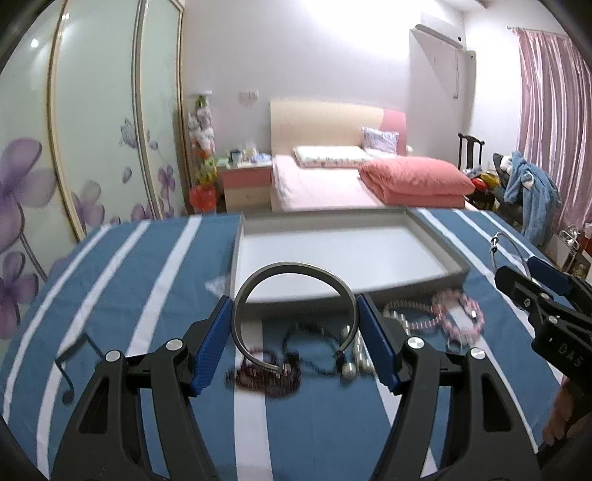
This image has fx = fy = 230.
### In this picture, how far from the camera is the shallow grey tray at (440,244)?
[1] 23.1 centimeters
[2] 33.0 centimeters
2

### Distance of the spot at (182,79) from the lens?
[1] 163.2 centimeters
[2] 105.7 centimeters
1

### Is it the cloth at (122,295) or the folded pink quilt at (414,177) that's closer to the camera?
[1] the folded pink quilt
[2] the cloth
2

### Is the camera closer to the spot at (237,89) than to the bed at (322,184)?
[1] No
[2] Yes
1

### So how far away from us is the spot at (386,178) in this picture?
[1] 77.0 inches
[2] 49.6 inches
2

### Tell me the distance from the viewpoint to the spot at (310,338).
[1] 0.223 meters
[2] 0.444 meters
1

